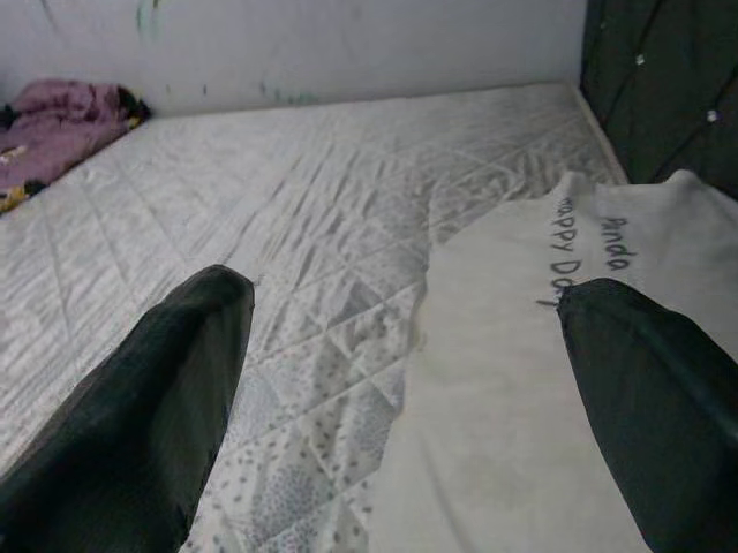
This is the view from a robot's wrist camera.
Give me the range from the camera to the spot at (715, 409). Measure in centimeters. The z-distance from the camera to the spot at (715, 409) is 6.2 cm.
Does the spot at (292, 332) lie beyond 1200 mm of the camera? no
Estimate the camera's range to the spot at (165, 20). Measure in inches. The spot at (165, 20) sits 50.5 in from the camera.
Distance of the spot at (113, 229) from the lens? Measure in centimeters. The distance from the camera to the spot at (113, 229) is 91.4 cm.
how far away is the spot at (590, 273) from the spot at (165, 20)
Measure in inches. distance from the spot at (165, 20) to the spot at (590, 273) is roughly 53.5 in
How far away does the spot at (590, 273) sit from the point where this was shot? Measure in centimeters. The spot at (590, 273) has a depth from the camera of 37.8 cm.
